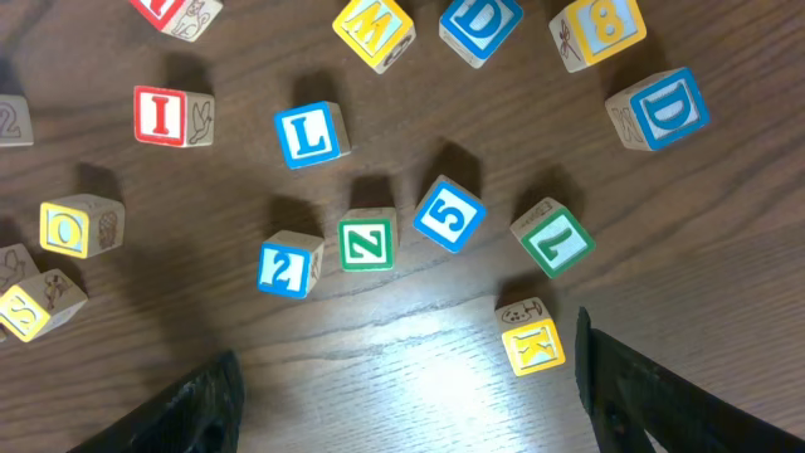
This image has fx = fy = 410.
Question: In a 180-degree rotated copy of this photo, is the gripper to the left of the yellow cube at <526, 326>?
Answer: No

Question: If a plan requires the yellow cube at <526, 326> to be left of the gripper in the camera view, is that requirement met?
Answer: No

